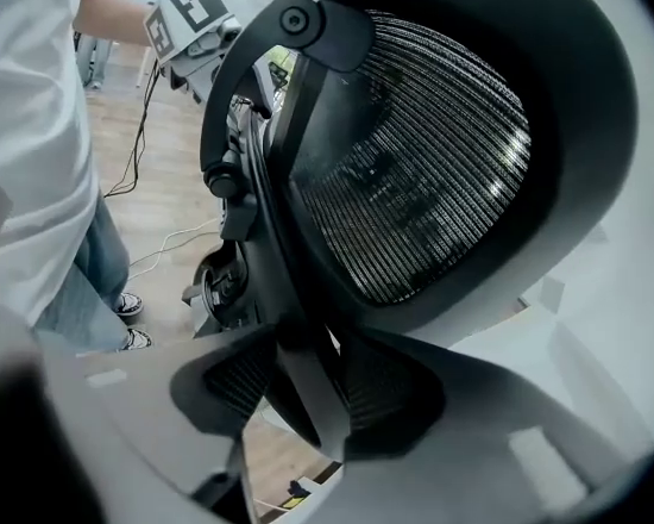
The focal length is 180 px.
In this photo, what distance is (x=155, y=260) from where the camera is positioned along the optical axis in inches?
30.68

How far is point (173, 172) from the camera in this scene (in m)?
1.084

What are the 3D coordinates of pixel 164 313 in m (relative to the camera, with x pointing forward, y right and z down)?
(0.718, -0.830, 0.297)

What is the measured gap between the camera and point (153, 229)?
82.7 cm

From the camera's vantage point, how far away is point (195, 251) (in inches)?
38.89

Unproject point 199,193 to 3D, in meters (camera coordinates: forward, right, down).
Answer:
(1.194, -1.049, -0.545)

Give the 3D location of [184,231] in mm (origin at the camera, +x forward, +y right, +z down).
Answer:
(982, -951, -183)

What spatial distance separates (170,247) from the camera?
0.876 m

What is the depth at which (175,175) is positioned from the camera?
3.570 ft

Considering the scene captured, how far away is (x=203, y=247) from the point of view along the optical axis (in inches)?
41.14

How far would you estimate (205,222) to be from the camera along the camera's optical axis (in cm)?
112.8

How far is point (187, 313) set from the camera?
80.4cm
